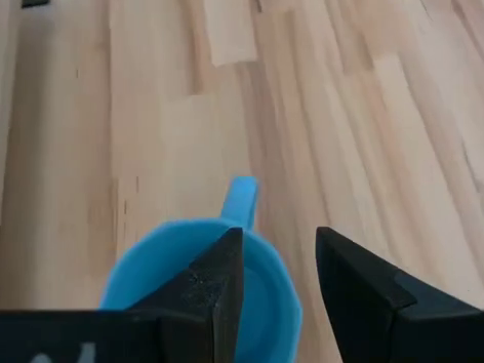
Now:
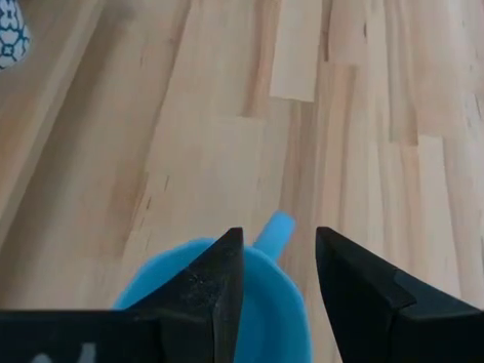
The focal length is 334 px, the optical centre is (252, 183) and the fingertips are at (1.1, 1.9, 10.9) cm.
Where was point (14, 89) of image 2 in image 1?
out of view
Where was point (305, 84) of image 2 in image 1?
[245, 43]
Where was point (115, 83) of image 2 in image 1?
[58, 103]
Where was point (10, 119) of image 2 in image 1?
out of view
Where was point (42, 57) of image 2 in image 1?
out of view
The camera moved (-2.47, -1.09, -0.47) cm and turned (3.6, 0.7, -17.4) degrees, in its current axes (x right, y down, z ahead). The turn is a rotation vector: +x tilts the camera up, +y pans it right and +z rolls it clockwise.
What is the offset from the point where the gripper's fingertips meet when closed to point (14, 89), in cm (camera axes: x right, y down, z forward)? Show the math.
Match in image 1: out of view, so can't triangulate
Estimated depth ≈ 24.2 cm
Right of the camera ≈ -17.5 cm
Down from the camera ≈ -6.9 cm
Offset = (right, down, depth) - fingertips = (-17.5, -6.9, 24.2) - (1.1, 1.9, 10.9) = (-18.6, -8.8, 13.3) cm
If I closed now, would that point be between the fingertips? no
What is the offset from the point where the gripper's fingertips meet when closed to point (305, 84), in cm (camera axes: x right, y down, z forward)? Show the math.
Match in image 1: (245, 43)
Lens distortion: small
Corrected for the turn = (245, 43) rotated by (-3.6, -0.7, 17.4) degrees = (279, 70)
Disparity in x = 279 - 305 = -26 px
Pixels from centre = 279 - 252 = 27 px
Depth = (focal length · move right - pixels from centre · move ahead) / disparity = (334 · (-2.47) - 27 · (-0.47)) / (-26) = (-824.98 - (-12.69)) / (-26) = -812.29 / (-26) = 31.2 cm
Right of the camera = (x - centre x) · depth / focal length = (305 - 252) · 31.2 / 334 = 5.0 cm
Down from the camera = (y - centre y) · depth / focal length = (84 - 183) · 31.2 / 334 = -9.2 cm
Offset = (right, down, depth) - fingertips = (5.0, -9.2, 31.2) - (1.1, 1.9, 10.9) = (3.9, -11.1, 20.3) cm
If I closed now, would that point be between the fingertips? no
